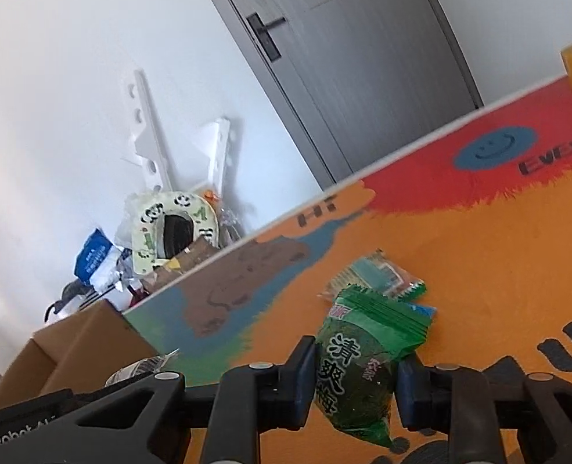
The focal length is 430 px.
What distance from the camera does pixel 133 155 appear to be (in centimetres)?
174.8

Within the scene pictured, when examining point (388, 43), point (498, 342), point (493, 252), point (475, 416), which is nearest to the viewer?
point (475, 416)

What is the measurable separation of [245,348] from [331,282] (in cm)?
9.2

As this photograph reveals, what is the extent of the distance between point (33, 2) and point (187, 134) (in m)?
1.04

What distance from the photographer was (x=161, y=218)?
163.7 cm

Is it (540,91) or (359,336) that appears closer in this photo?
(359,336)

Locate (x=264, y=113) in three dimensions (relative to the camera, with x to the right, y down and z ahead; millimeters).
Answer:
(-99, -499, 1791)

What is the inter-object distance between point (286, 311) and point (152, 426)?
0.946 feet

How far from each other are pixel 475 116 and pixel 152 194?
4.571 ft

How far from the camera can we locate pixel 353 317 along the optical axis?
4.96 inches

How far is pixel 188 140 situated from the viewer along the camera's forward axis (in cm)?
181.8

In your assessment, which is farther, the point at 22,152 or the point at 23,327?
the point at 23,327

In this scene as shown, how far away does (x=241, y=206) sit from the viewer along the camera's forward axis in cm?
194.9

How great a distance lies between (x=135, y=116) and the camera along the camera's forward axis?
1.76 meters

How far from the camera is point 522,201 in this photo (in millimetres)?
296

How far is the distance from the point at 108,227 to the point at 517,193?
1977 millimetres

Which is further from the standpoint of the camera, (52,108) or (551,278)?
(52,108)

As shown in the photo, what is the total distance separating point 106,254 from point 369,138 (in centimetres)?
134.2

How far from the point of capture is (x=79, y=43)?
164.2 centimetres

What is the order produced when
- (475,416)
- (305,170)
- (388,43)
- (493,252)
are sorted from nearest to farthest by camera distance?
(475,416)
(493,252)
(388,43)
(305,170)

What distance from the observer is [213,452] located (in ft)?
0.21

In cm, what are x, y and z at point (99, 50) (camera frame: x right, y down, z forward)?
(-84.1, -78.6, 166.1)

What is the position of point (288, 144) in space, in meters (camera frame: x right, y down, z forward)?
(0.005, -0.375, 1.846)
